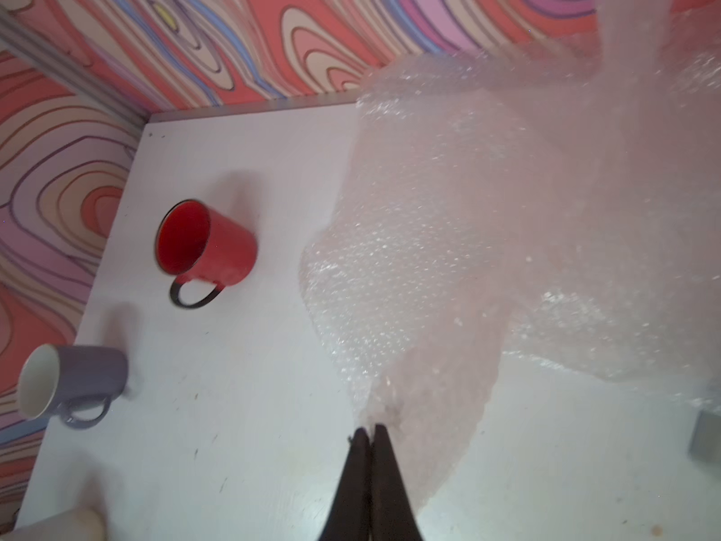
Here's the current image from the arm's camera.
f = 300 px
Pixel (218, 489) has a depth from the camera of 0.367 m.
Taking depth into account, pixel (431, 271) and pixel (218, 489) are 0.344 m apart.
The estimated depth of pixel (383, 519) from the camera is 0.061 m.
